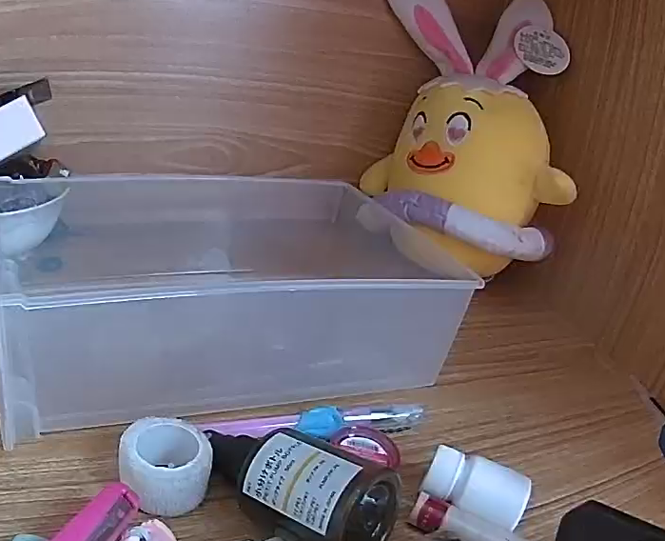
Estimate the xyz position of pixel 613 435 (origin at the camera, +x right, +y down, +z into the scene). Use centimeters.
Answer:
(19.9, 10.0, 36.0)

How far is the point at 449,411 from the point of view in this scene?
33.8 centimetres

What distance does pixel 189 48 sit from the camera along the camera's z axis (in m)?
0.450

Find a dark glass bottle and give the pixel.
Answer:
[318,492]

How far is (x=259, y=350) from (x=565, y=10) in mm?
446

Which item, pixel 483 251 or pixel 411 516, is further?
pixel 483 251

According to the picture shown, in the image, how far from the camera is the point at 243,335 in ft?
0.867

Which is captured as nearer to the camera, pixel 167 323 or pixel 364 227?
pixel 167 323

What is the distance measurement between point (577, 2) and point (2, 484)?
0.576 m

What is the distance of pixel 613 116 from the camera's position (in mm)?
459

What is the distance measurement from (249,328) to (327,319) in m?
0.041

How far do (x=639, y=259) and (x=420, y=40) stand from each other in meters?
0.269

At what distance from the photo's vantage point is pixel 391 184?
523 mm

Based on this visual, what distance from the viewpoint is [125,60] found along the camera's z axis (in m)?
0.428

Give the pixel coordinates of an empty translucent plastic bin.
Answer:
(223, 296)

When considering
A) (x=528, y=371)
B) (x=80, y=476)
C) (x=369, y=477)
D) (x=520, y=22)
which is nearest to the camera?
(x=369, y=477)

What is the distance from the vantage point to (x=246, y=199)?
40.6 centimetres

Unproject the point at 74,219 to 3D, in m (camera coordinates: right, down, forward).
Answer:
(-0.163, -0.037, 0.351)

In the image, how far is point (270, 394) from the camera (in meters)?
0.294
